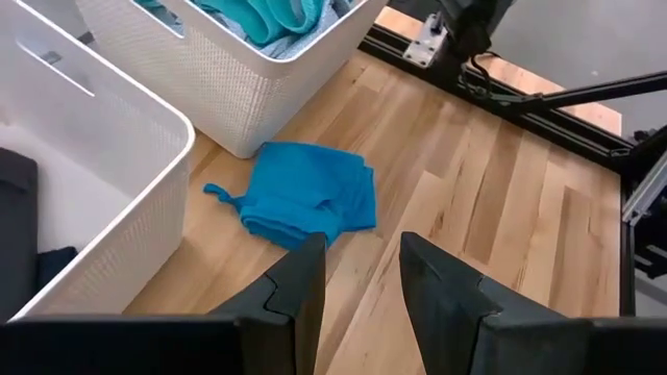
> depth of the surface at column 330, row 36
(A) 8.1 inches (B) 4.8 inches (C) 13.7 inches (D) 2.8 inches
(C) 13.7 inches
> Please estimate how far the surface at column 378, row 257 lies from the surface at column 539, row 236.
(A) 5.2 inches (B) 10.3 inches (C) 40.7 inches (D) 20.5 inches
(B) 10.3 inches
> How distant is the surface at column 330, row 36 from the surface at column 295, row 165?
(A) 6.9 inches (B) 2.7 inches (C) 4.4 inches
(A) 6.9 inches
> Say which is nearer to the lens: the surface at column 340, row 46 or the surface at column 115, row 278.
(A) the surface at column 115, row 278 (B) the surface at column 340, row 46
(A) the surface at column 115, row 278
